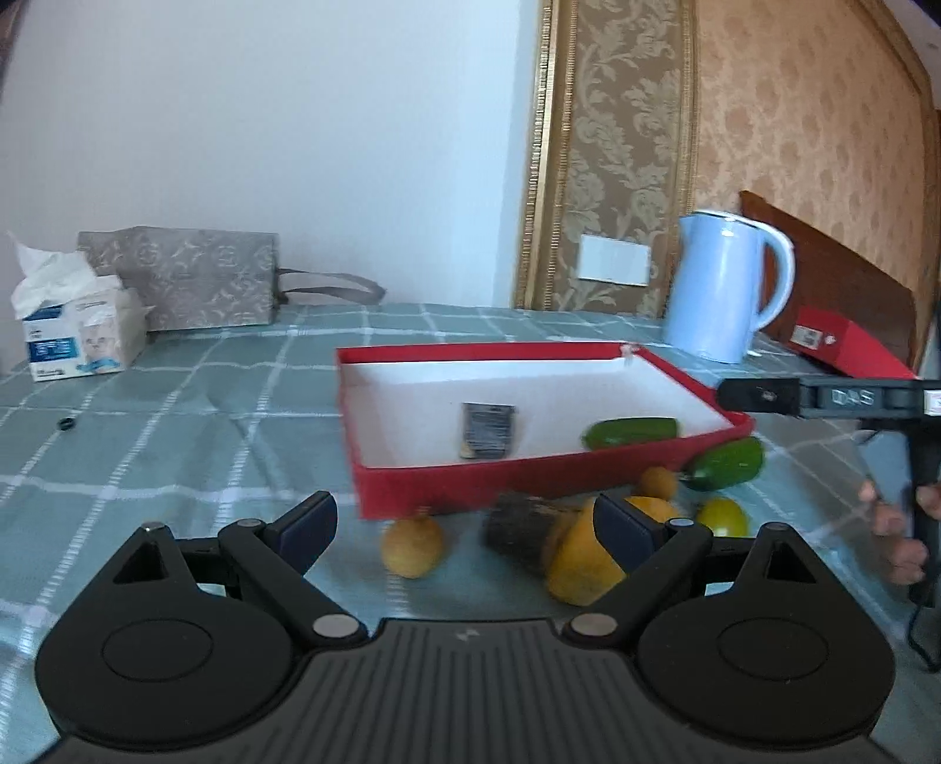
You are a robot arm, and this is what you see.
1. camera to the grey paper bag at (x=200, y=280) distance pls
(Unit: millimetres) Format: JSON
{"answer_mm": 462}
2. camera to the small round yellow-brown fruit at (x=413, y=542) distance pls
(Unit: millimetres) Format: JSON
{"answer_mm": 187}
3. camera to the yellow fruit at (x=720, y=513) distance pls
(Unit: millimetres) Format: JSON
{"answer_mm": 208}
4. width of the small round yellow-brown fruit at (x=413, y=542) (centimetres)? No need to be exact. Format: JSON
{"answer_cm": 3}
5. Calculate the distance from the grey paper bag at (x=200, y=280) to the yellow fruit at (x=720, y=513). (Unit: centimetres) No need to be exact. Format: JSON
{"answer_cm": 57}
